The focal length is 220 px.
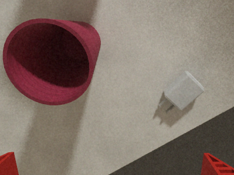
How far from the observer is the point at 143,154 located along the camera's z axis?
12.26 inches

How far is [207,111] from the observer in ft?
0.909

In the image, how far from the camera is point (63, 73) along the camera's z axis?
22.4cm

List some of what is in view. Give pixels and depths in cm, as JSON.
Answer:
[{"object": "plug", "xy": [182, 91], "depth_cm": 25.0}, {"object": "cup", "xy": [52, 59], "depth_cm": 23.0}]

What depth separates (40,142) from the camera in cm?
31.8

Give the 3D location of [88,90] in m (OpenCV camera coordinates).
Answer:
(-0.035, 0.003, 0.281)

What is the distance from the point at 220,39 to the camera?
0.242 m

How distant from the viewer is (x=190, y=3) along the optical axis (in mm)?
231

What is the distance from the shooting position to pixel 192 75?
0.856ft

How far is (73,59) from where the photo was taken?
258mm
